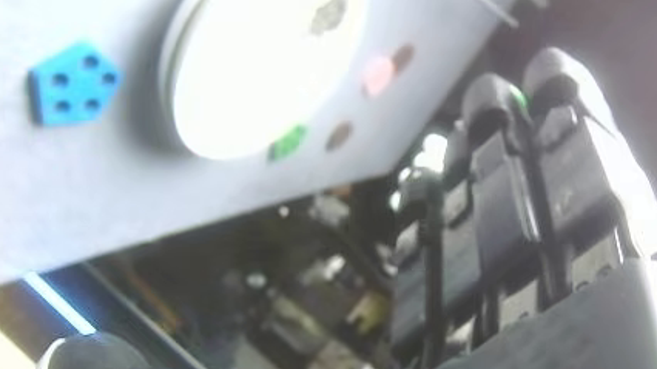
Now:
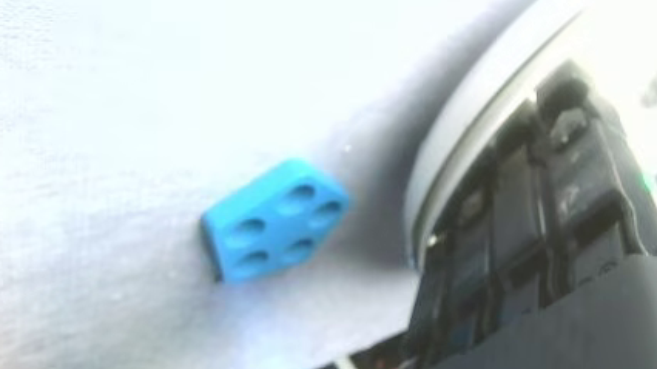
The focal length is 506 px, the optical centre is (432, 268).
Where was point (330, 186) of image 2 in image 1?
[108, 60]
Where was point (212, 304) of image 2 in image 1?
[30, 147]
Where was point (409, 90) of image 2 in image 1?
[151, 7]
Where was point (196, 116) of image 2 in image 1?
[30, 5]
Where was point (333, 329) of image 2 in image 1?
[116, 204]
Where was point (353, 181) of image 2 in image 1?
[122, 61]
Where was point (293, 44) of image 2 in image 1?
out of view
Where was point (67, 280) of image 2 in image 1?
out of view
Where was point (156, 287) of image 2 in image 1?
out of view
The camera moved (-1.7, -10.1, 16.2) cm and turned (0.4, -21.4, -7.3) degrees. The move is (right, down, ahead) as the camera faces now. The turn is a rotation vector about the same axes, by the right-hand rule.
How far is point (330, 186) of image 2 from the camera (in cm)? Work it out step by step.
Same point in image 1: (108, 60)
Lens distortion: small
With the camera's turn undone = (108, 60) rotated by (-0.4, 21.4, 7.3) degrees = (355, 69)
Disparity in y = 69 - 186 = -117 px
Pixels from centre = 69 - 268 = -199 px
Depth = (focal length * move down - pixels from centre * move ahead) / disparity = (506 * (-10.1) - (-199) * 16.2) / (-117) = (-5110.6 - (-3223.8)) / (-117) = -1886.8 / (-117) = 16.1 cm
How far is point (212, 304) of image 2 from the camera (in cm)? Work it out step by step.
Same point in image 1: (30, 147)
Lens distortion: small
With the camera's turn undone = (30, 147) rotated by (-0.4, 21.4, 7.3) degrees = (291, 141)
Disparity in y = 141 - 304 = -163 px
Pixels from centre = 141 - 268 = -127 px
Depth = (focal length * move down - pixels from centre * move ahead) / disparity = (506 * (-10.1) - (-127) * 16.2) / (-163) = (-5110.6 - (-2057.4)) / (-163) = -3053.2 / (-163) = 18.7 cm
